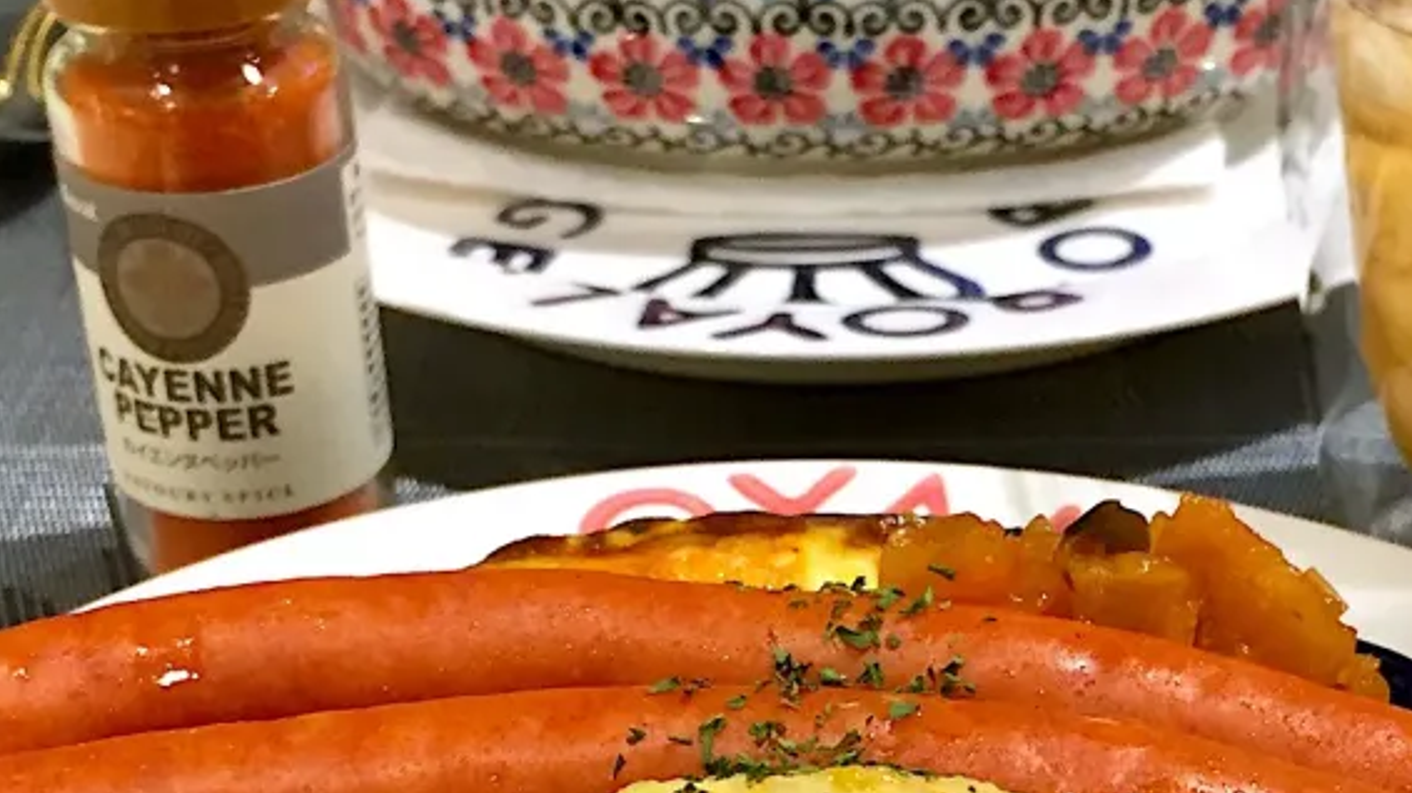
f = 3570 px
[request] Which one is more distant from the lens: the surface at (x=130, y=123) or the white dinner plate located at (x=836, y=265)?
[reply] The white dinner plate located at (x=836, y=265)
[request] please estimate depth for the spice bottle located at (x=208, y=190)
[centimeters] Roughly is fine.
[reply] 48 centimeters
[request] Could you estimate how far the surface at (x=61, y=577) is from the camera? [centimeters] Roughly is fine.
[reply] 53 centimeters
